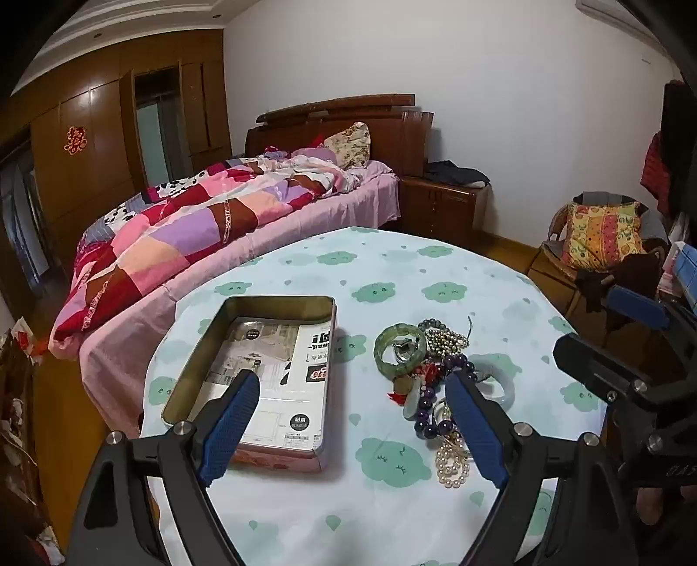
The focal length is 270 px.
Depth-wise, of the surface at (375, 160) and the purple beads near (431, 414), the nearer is the purple beads near (431, 414).
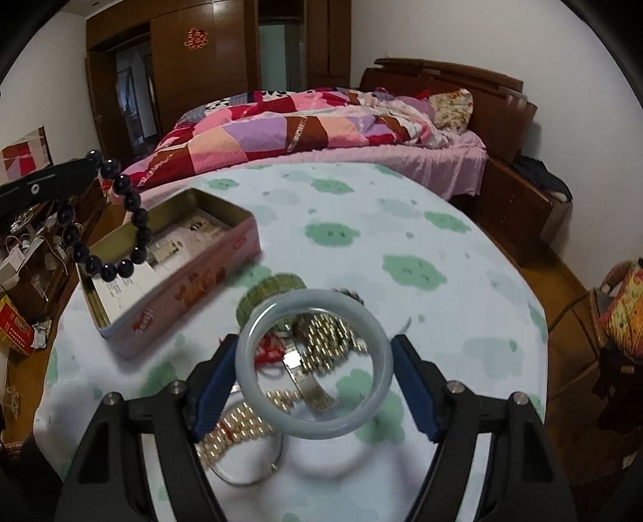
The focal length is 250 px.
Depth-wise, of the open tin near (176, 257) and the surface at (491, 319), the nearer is the surface at (491, 319).
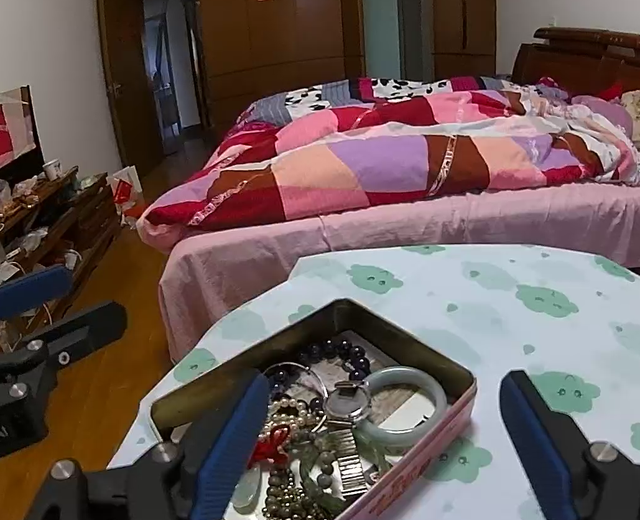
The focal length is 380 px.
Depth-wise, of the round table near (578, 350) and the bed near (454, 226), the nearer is the round table.
